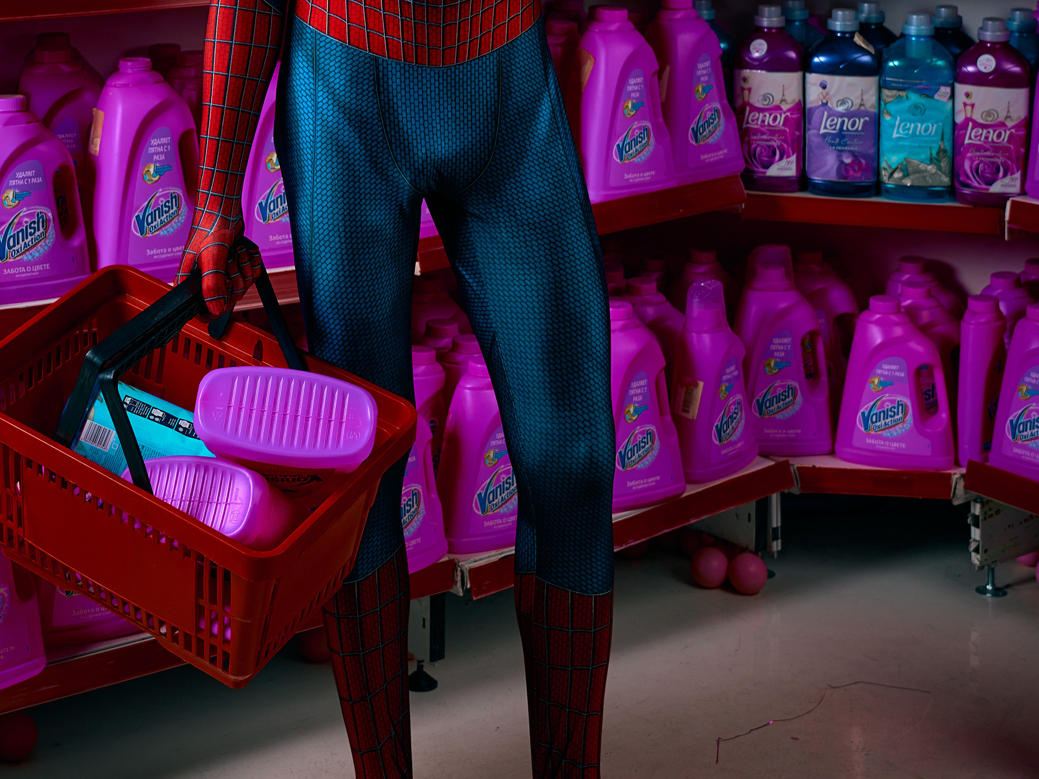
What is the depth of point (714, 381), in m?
2.748
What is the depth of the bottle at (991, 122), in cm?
292.0
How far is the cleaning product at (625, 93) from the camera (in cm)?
270.0
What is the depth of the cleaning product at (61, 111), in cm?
249.0
